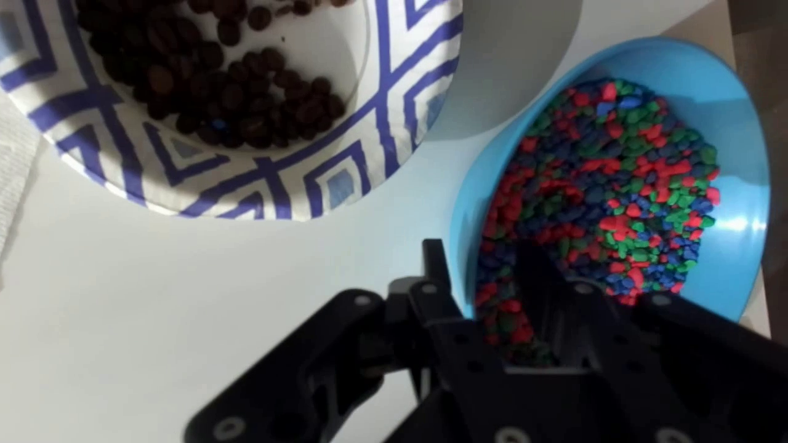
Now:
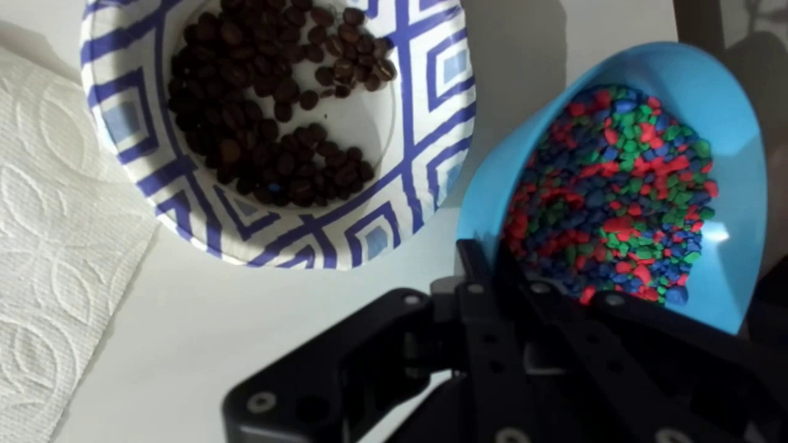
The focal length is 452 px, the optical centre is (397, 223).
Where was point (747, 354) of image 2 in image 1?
on the gripper
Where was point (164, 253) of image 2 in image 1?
[50, 192]
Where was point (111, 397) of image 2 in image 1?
[16, 356]
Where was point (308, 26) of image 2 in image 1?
out of view
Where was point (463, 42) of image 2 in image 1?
out of view
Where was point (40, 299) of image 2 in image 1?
out of view
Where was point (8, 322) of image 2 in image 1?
out of view
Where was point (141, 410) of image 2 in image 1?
[55, 369]
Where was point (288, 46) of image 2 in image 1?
out of view
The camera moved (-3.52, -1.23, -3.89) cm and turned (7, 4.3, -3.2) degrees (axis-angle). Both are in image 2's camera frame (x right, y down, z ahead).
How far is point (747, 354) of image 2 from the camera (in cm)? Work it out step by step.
In image 1: it moves with the camera, so can't triangulate
Depth by eye ≈ 9.9 cm
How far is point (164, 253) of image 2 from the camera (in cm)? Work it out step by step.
In image 1: (50, 192)
Lens distortion: small
Without the rotation = (50, 192) rotated by (-7, -4.3, 3.2) degrees = (-5, 226)
Parallax in x = -5 − 164 = -169 px
Pixels from centre = -5 − 397 = -402 px
Depth = (focal length × move right − pixels from centre × move ahead) ÷ parallax = (452 × (-3.52) − (-402) × (-3.89)) ÷ (-169) = (-1591.04 − 1563.78) ÷ (-169) = -3154.82 ÷ (-169) = 18.7 cm
